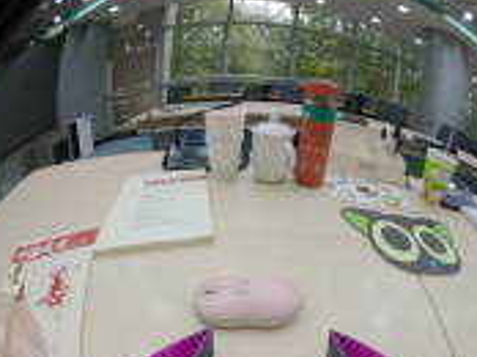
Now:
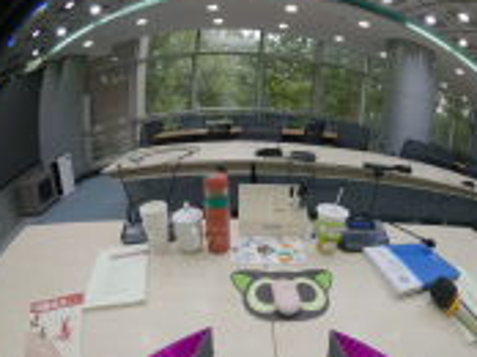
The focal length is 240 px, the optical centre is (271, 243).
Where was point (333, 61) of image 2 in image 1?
[367, 42]
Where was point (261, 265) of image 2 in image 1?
[371, 205]
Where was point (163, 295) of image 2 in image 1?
[242, 230]
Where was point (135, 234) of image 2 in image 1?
[183, 158]
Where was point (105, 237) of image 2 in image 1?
[135, 168]
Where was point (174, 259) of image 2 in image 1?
[247, 188]
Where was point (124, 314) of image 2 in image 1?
[173, 259]
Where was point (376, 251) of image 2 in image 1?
[473, 211]
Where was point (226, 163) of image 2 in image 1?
hidden
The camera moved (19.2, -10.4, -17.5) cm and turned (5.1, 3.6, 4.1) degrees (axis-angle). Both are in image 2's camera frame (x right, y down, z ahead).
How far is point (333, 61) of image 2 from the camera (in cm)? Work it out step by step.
Match in image 1: (367, 42)
Lens distortion: too large to triangulate
Depth ~ 416.7 cm
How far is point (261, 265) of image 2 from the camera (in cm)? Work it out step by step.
Match in image 1: (371, 205)
Lens distortion: too large to triangulate
Depth ~ 63.9 cm
